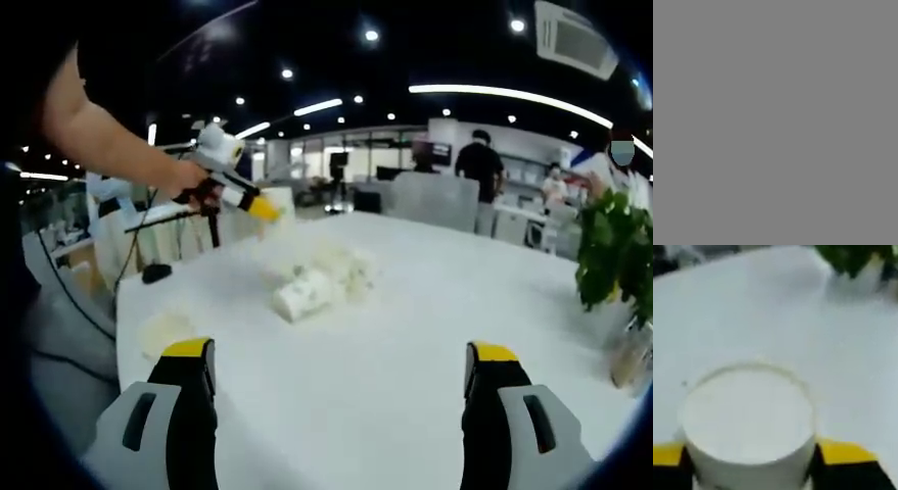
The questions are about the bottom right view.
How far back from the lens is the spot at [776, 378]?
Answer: Close to 10.4 cm.
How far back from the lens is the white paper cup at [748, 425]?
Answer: Close to 8.7 cm.
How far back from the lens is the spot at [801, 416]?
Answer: Close to 9.0 cm.
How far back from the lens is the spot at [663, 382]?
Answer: Close to 39.4 cm.
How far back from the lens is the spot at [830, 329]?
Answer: Close to 54.1 cm.
